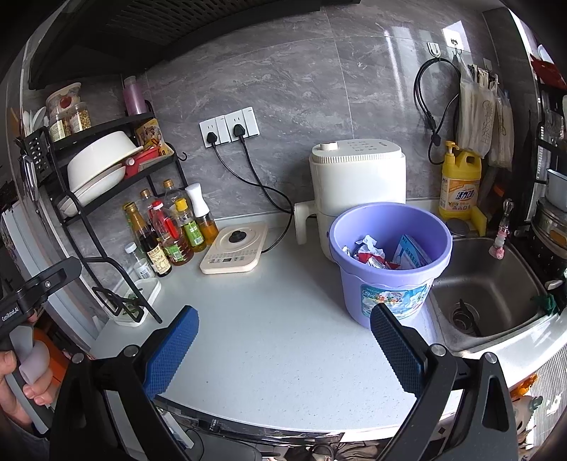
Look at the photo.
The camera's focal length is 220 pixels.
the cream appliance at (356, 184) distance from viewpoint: 374 mm.
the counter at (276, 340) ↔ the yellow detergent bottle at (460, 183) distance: 633 mm.
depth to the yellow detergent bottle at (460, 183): 456 mm.
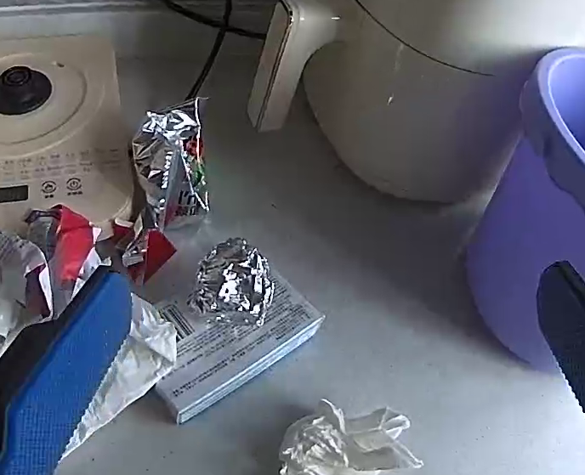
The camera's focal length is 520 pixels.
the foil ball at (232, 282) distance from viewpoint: 273 mm.
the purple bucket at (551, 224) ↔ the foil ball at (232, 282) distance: 175 mm.
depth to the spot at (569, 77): 307 mm.
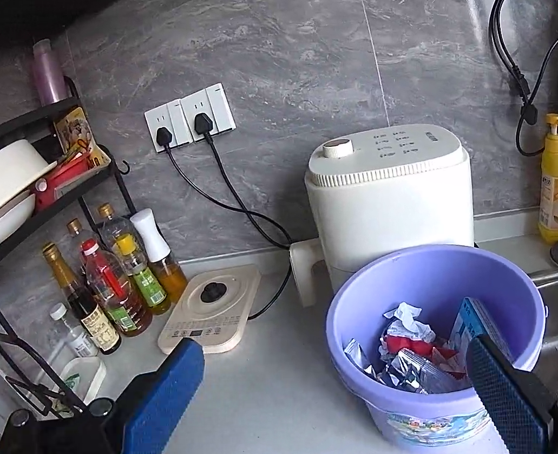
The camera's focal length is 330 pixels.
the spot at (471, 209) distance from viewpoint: 346 mm.
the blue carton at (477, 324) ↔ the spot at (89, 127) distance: 748 mm.
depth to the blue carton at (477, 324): 272 mm.
